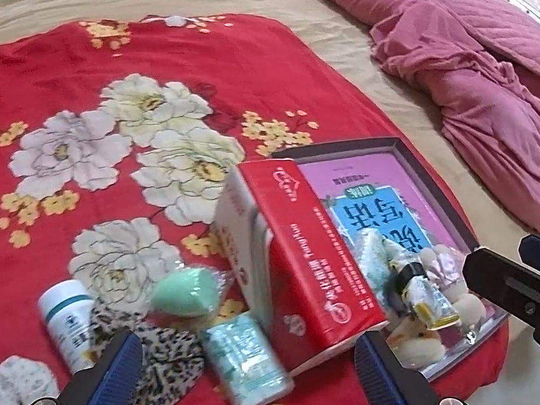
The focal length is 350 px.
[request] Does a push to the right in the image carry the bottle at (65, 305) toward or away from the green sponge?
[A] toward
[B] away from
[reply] [A]
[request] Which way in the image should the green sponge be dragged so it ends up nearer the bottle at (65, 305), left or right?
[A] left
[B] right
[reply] [A]
